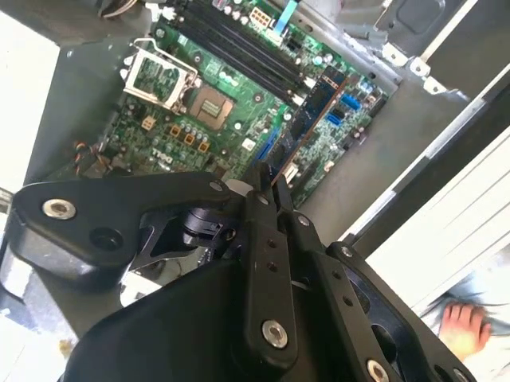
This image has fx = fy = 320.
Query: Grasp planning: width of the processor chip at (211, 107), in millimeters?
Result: approx. 40 millimeters
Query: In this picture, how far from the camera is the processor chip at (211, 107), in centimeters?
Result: approx. 35.2 centimeters
